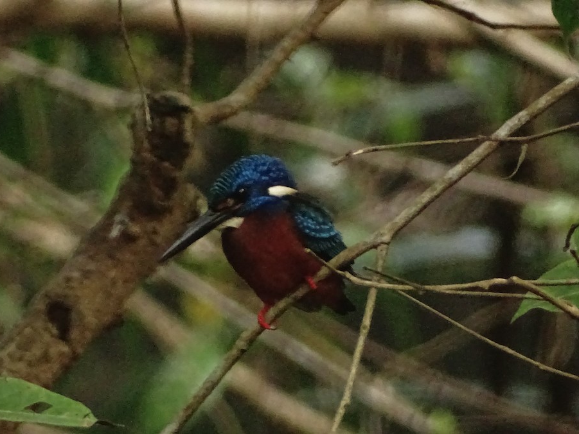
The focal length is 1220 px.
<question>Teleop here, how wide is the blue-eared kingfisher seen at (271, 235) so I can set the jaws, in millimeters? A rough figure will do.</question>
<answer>53 mm</answer>
